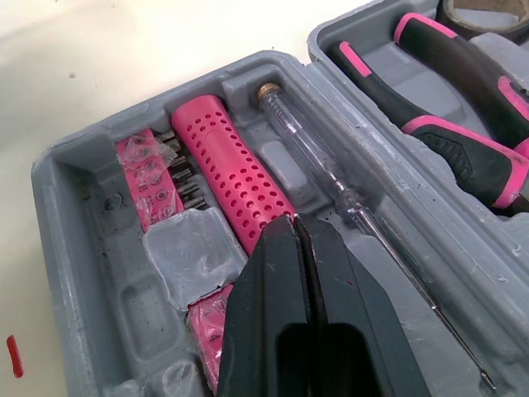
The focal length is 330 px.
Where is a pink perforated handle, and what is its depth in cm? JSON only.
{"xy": [250, 198], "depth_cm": 11.2}
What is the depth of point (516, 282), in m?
0.08
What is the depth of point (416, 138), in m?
0.11
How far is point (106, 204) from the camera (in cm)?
12.8
